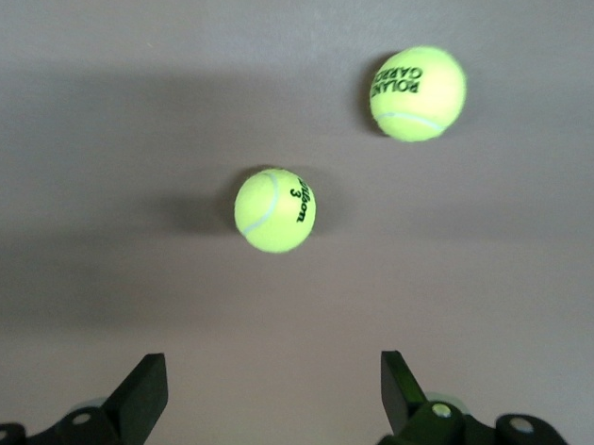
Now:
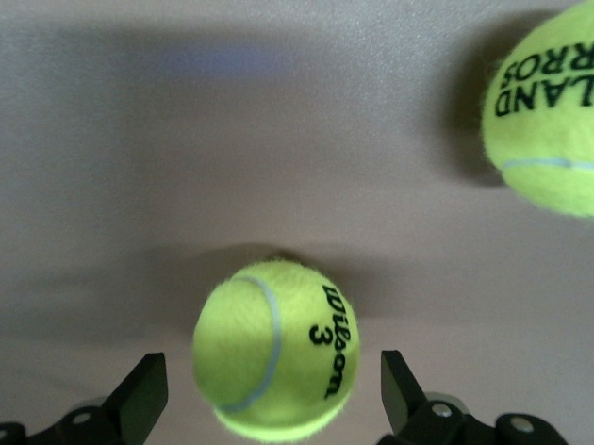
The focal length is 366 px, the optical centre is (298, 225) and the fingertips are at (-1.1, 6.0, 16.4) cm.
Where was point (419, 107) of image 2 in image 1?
[345, 94]
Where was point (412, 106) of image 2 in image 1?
[341, 93]
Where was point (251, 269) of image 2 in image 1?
[263, 170]
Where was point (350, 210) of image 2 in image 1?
[313, 147]
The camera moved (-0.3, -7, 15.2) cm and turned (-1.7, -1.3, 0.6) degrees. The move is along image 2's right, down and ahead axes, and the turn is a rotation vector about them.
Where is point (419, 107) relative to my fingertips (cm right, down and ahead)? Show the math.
In image 1: (345, 94)
Lens distortion: small
Corrected for the turn = (345, 94) rotated by (1.7, 1.3, -0.6) degrees = (353, 81)
Disparity in x = 353 - 419 = -66 px
Pixels from centre = 353 - 298 = 55 px
Depth = (focal length * move right - pixels from centre * move ahead) / disparity = (366 * (-0.3) - 55 * 15.2) / (-66) = (-109.8 - 836) / (-66) = -945.8 / (-66) = 14.3 cm
Right of the camera = (x - centre x) * depth / focal length = (419 - 298) * 14.3 / 366 = 4.7 cm
Down from the camera = (y - centre y) * depth / focal length = (107 - 225) * 14.3 / 366 = -4.6 cm
Offset = (right, down, depth) - fingertips = (4.7, -4.6, 14.3) - (-1.1, 6.0, 16.4) = (5.8, -10.6, -2.1) cm
Is that point where the fingertips would close? no
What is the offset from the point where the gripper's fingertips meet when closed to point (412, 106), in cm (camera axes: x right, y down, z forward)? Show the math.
In image 1: (341, 93)
Lens distortion: small
Corrected for the turn = (341, 93) rotated by (1.7, 1.3, -0.6) degrees = (349, 80)
Disparity in x = 349 - 412 = -63 px
Pixels from centre = 349 - 298 = 51 px
Depth = (focal length * move right - pixels from centre * move ahead) / disparity = (366 * (-0.3) - 51 * 15.2) / (-63) = (-109.8 - 775.2) / (-63) = -885 / (-63) = 14.0 cm
Right of the camera = (x - centre x) * depth / focal length = (412 - 298) * 14.0 / 366 = 4.4 cm
Down from the camera = (y - centre y) * depth / focal length = (106 - 225) * 14.0 / 366 = -4.6 cm
Offset = (right, down, depth) - fingertips = (4.4, -4.6, 14.0) - (-1.1, 6.0, 16.4) = (5.5, -10.6, -2.4) cm
Is that point where the fingertips would close? no
